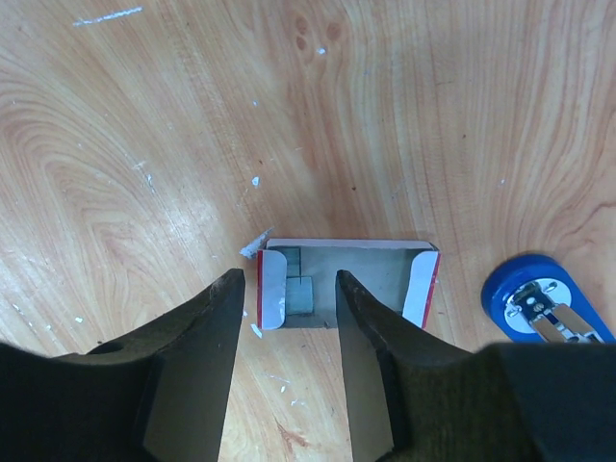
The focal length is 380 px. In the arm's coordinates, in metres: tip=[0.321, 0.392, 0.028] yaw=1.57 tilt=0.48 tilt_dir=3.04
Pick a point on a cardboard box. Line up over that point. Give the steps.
Cardboard box: at (298, 269)
Spot straight below the gripper: (288, 273)
Gap right in the picture ~ 0.004 m
Gap up in the picture ~ 0.001 m
Picture right, in the arm's axes = (cos(yaw), sin(yaw)) = (cos(1.57), sin(1.57)) = (0.001, 1.000)
Picture up, in the arm's axes = (-sin(yaw), cos(yaw)) = (-1.000, 0.001)
Move = gap right * picture right + gap up * picture up = 0.004 * (0.001, 1.000) + 0.001 * (-1.000, 0.001) = (-0.001, 0.004) m
New position = tip + move = (0.321, 0.392) + (-0.001, 0.004) = (0.320, 0.396) m
Distance to move = sqrt((-0.001)**2 + 0.004**2) = 0.004 m
Lined up before the move (within 0.02 m)? 0.004 < 0.02, so yes
